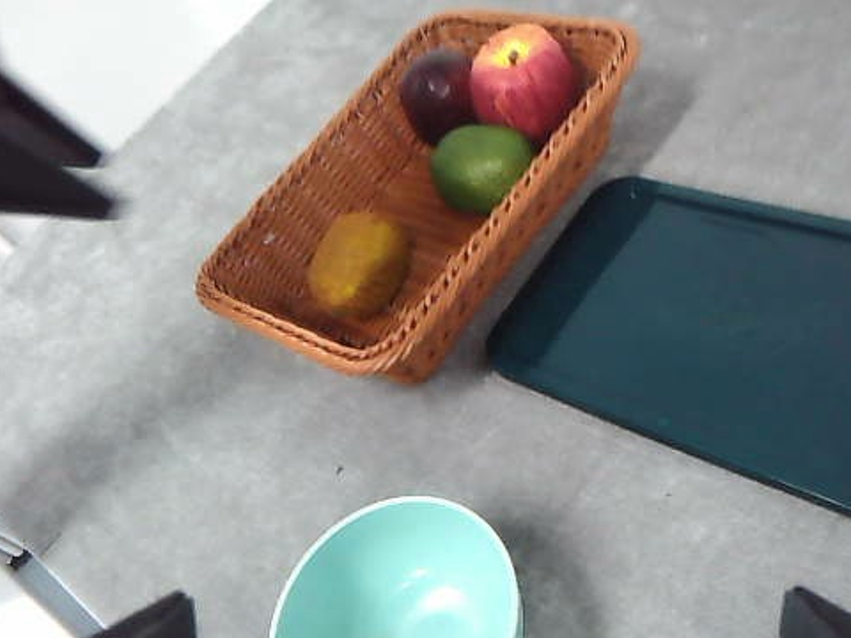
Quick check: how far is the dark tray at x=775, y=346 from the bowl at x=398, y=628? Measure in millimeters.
Around 246 mm
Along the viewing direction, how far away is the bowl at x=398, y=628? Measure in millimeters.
Around 409 mm
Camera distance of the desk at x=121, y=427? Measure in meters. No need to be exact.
Around 0.57 m
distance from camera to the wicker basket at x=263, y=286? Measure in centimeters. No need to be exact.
Around 56 cm
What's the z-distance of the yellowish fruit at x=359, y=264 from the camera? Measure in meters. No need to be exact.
Around 0.49 m
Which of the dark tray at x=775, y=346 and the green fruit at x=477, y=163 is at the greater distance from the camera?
The green fruit
